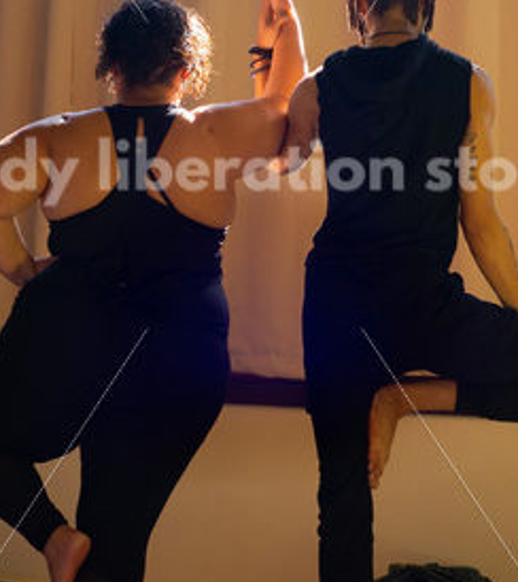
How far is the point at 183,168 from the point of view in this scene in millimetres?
2854

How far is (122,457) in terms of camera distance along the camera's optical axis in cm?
285

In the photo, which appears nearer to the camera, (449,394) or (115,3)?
(449,394)

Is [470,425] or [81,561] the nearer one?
[81,561]

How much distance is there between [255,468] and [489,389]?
168 centimetres

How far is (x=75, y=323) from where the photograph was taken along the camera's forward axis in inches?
112

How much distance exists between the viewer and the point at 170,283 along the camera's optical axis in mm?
2883

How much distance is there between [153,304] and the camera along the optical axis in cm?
288

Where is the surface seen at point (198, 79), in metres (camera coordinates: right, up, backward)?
(-0.13, 0.47, -3.05)

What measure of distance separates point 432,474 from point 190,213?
1.68 metres

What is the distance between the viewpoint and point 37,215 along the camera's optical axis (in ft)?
14.7

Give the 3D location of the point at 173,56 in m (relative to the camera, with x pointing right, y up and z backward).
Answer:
(-0.18, 0.50, -2.93)

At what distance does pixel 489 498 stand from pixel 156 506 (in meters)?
1.60

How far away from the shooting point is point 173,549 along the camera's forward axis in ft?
14.4

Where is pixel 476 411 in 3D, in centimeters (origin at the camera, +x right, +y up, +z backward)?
(44, -24, -281)

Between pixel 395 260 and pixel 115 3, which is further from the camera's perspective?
pixel 115 3

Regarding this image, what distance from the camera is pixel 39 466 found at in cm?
456

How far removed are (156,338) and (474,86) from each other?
0.84 metres

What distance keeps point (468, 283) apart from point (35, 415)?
5.77 feet

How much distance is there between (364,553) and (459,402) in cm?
36

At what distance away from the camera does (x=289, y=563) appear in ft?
14.2
